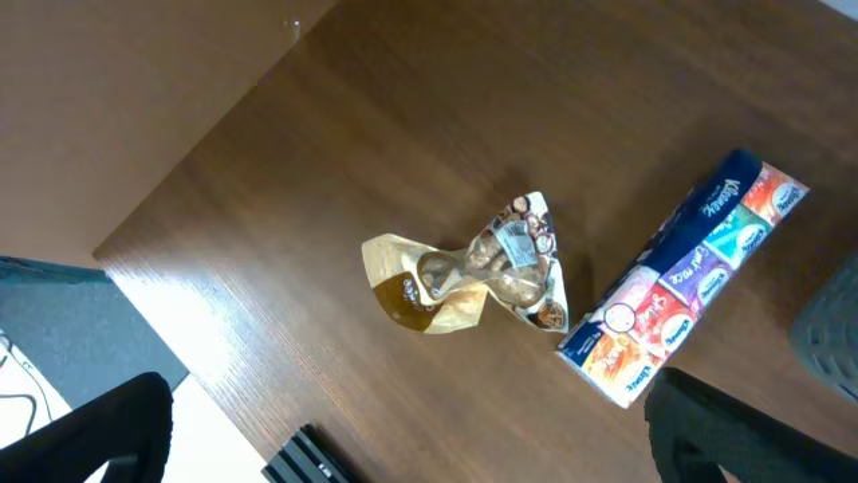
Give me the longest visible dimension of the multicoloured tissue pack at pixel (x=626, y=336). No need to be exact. 0.26 meters
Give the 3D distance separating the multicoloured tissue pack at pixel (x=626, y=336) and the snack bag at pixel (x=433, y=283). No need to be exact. 0.19 meters
